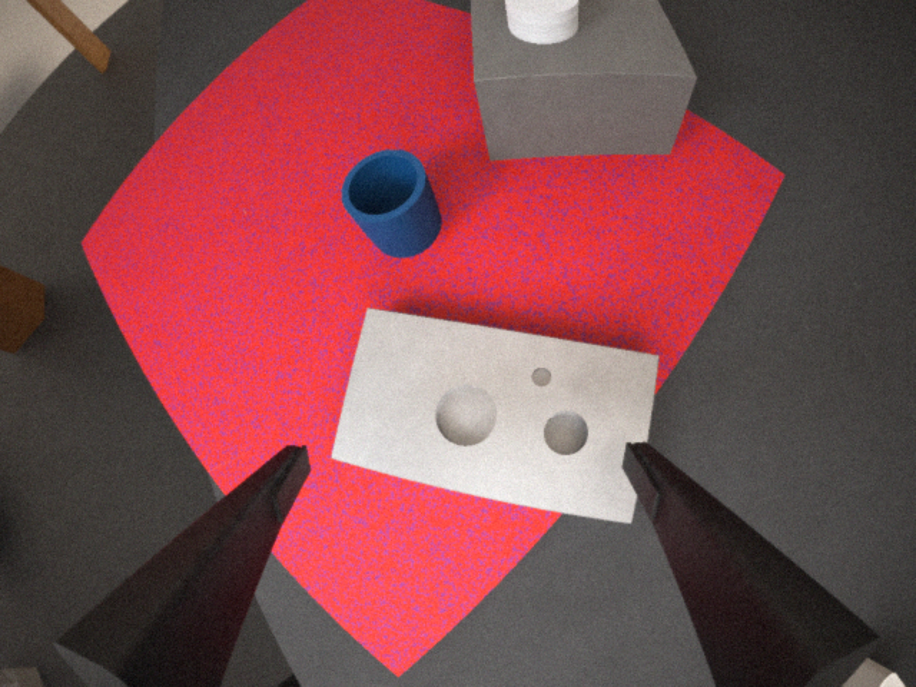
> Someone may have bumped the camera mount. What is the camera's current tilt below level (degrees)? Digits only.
73
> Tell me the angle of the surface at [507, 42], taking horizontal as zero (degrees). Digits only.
1
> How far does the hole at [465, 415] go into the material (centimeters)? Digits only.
0.7
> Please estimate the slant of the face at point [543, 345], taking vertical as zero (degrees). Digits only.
90
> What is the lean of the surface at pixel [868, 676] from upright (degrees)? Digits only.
0
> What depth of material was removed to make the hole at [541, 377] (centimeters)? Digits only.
0.4
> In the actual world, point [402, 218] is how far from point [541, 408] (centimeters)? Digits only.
9.9
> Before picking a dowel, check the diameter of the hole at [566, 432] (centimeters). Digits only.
1.8
